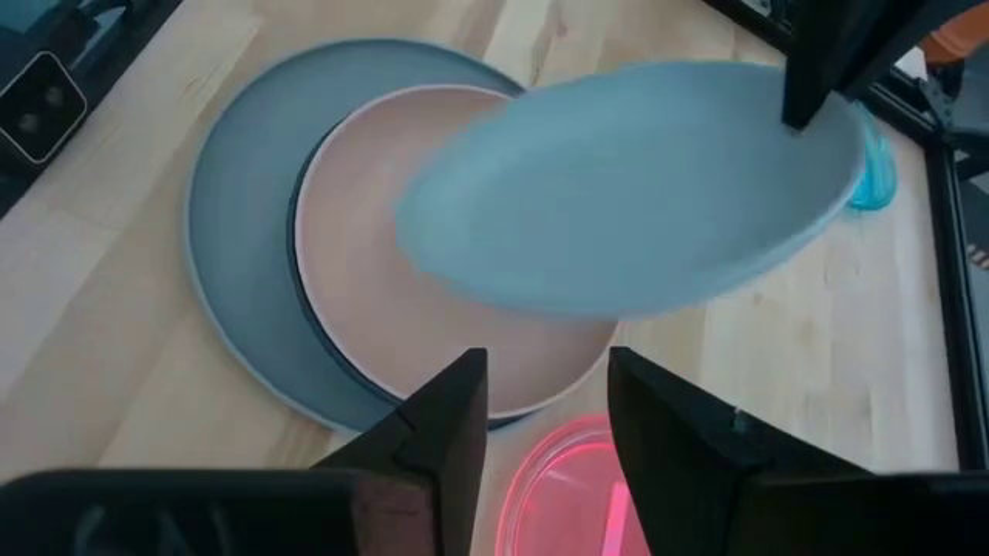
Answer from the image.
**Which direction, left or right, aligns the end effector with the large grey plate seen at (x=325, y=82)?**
left

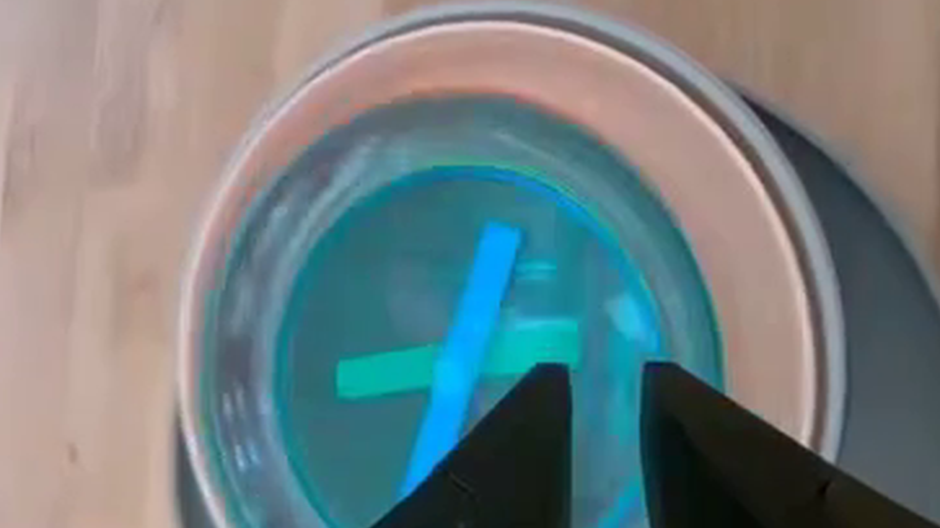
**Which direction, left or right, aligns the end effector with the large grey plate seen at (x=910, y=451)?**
right

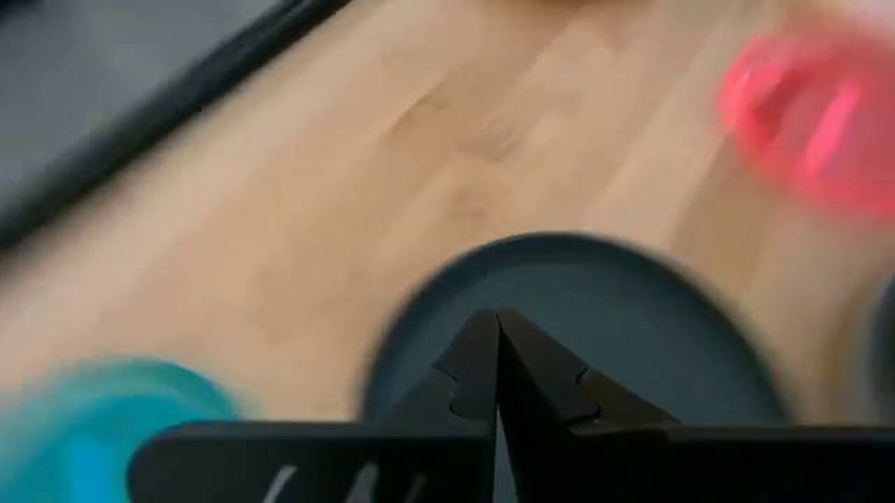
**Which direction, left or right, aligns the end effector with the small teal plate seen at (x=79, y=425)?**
left

